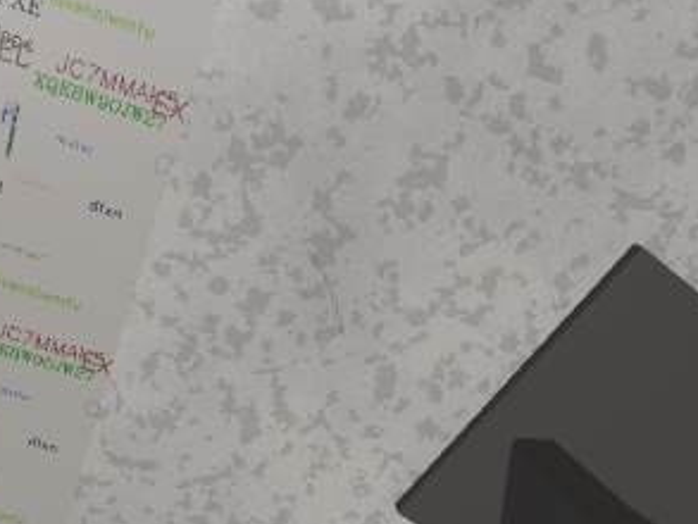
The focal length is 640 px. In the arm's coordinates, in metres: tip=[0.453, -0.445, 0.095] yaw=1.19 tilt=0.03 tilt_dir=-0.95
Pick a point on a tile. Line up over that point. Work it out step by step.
Tile: at (653, 427)
Spot straight below the gripper: (231, 382)
Offset right in the image ≈ 0.084 m
Offset up in the image ≈ -0.006 m
Image right, in the arm's axes = (cos(yaw), sin(yaw)) = (cos(1.19), sin(1.19)) = (0.372, 0.928)
Image up, in the arm's axes = (-sin(yaw), cos(yaw)) = (-0.928, 0.372)
Move = offset right × image right + offset up × image up = 0.084 × (0.372, 0.928) + (-0.006) × (-0.928, 0.372) = (0.037, 0.076) m
Goal = tip + move = (0.453, -0.445) + (0.037, 0.076) = (0.490, -0.369) m
Length of the move = √(0.037² + 0.076²) = 0.085 m
Lined up before moving (within 0.02 m)? 0.085 ≥ 0.02, so no
